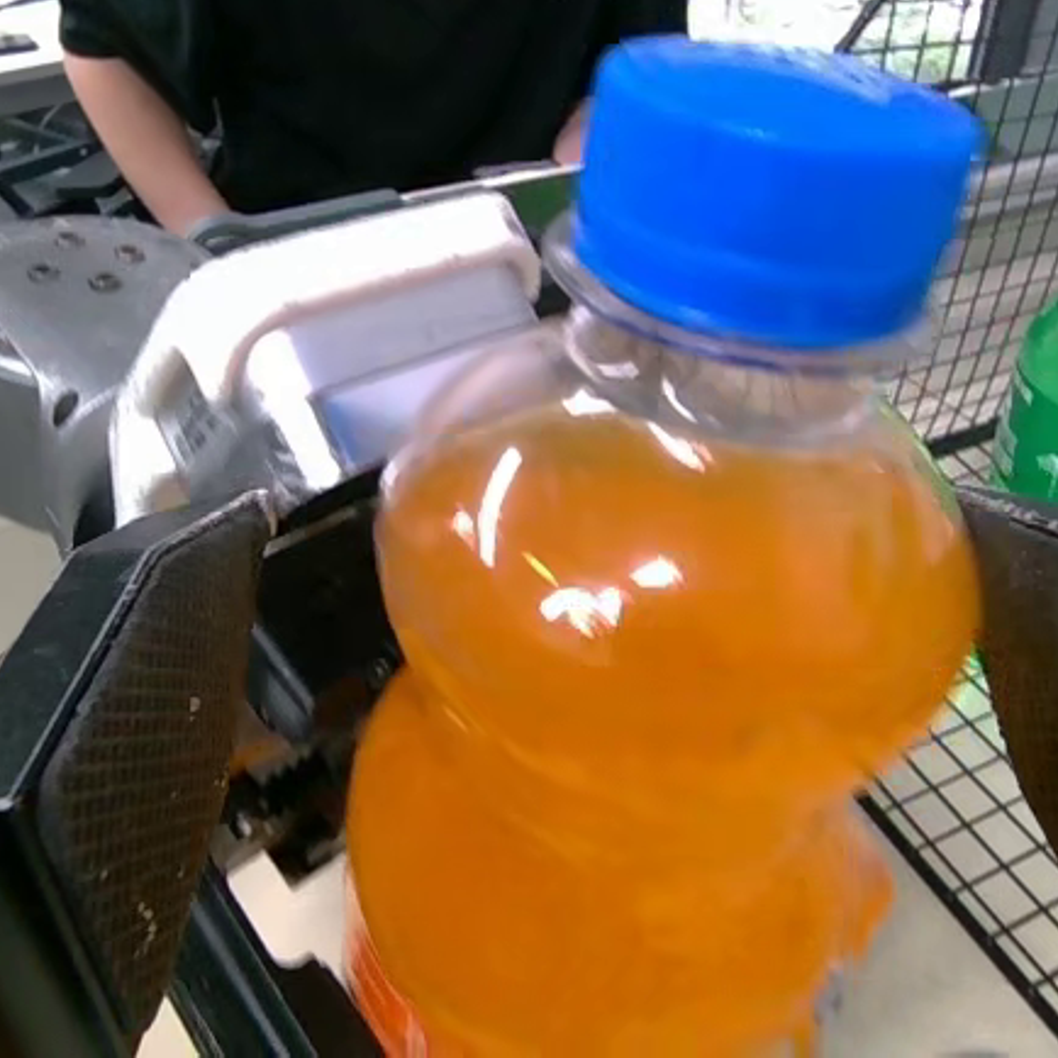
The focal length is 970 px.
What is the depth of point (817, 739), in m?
0.083
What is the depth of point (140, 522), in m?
0.082
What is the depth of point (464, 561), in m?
0.084
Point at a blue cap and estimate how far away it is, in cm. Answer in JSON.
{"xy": [766, 191], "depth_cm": 6.3}
